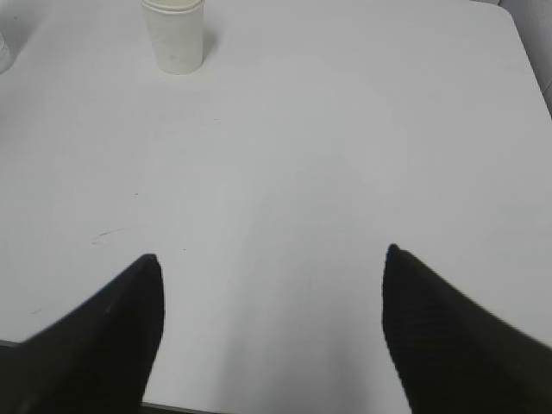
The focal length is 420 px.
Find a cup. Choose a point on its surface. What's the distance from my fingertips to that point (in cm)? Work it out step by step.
Where the fingertips would meet: pixel (273, 280), depth ≈ 12.1 cm
Cup: pixel (175, 33), depth ≈ 44.9 cm
Forward = object depth − fingertip depth = 44.9 − 12.1 = 32.8 cm
Right of the fingertips ≈ -10.7 cm
Down from the fingertips ≈ -19.2 cm
Straight-line distance = √(forward² + right² + down²) = √(32.8² + (-10.7)² + (-19.2)²) = 39.5 cm
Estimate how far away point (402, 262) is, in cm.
10.9
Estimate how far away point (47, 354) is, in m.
0.07
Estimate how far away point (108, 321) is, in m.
0.08
